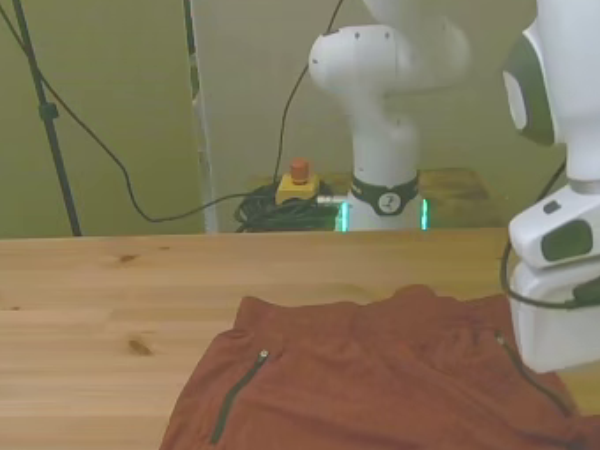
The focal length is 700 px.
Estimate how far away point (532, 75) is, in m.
0.460
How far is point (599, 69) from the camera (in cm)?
39.6
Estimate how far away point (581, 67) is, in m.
0.403
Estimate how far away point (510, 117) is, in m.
0.538
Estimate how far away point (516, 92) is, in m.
0.486
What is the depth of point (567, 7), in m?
0.400
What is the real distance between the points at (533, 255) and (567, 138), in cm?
7.9
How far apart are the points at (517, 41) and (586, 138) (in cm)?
11.1
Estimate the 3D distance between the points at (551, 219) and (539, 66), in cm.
10.3
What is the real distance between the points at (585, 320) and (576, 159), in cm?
10.6
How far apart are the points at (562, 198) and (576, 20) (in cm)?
11.5
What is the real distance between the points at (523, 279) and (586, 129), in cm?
10.0
